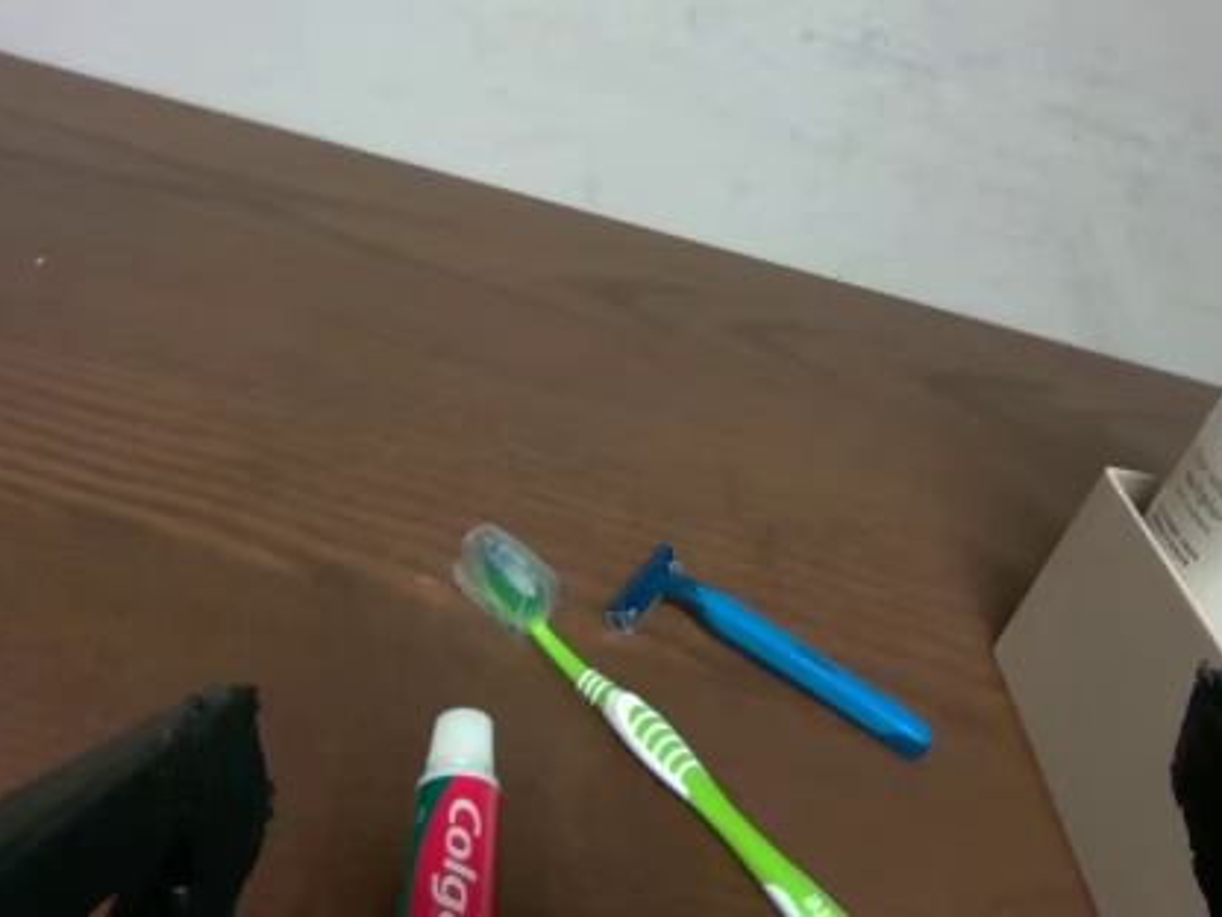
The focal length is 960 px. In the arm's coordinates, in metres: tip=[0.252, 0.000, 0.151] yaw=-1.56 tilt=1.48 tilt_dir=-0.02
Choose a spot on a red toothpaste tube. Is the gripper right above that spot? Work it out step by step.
Red toothpaste tube: pixel (456, 795)
Going straight down, the gripper lands: below the image
Error right in the image ~ -0.020 m
Error up in the image ~ 0.086 m
Image right, in the arm's axes = (cos(yaw), sin(yaw)) = (cos(-1.56), sin(-1.56)) = (0.011, -1.000)
Image up, in the arm's axes = (-sin(yaw), cos(yaw)) = (1.000, 0.011)
Move = error right * image right + error up * image up = -0.020 * (0.011, -1.000) + 0.086 * (1.000, 0.011) = (0.086, 0.021) m
New position = tip + move = (0.252, 0.000) + (0.086, 0.021) = (0.338, 0.021) m
Length of the move = sqrt(0.086**2 + 0.021**2) = 0.089 m
Lined up (within 0.02 m)? 0.089 >= 0.02, so no
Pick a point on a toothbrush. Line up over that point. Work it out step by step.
Toothbrush: pixel (503, 577)
Going straight down, the gripper lands: below the image
Error right in the image ~ -0.023 m
Error up in the image ~ 0.172 m
Image right, in the arm's axes = (cos(yaw), sin(yaw)) = (cos(-1.56), sin(-1.56)) = (0.011, -1.000)
Image up, in the arm's axes = (-sin(yaw), cos(yaw)) = (1.000, 0.011)
Move = error right * image right + error up * image up = -0.023 * (0.011, -1.000) + 0.172 * (1.000, 0.011) = (0.172, 0.025) m
New position = tip + move = (0.252, 0.000) + (0.172, 0.025) = (0.424, 0.025) m
Length of the move = sqrt(0.172**2 + 0.025**2) = 0.174 m
Lined up to begin with (within 0.02 m)? 0.174 >= 0.02, so no
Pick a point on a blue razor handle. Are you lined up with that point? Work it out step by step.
Blue razor handle: pixel (738, 624)
Going straight down, the gripper lands: below the image
Error right in the image ~ 0.058 m
Error up in the image ~ 0.172 m
Image right, in the arm's axes = (cos(yaw), sin(yaw)) = (cos(-1.56), sin(-1.56)) = (0.011, -1.000)
Image up, in the arm's axes = (-sin(yaw), cos(yaw)) = (1.000, 0.011)
Move = error right * image right + error up * image up = 0.058 * (0.011, -1.000) + 0.172 * (1.000, 0.011) = (0.173, -0.056) m
New position = tip + move = (0.252, 0.000) + (0.173, -0.056) = (0.425, -0.056) m
Length of the move = sqrt(0.173**2 + (-0.056)**2) = 0.182 m
Lined up (within 0.02 m)? 0.182 >= 0.02, so no
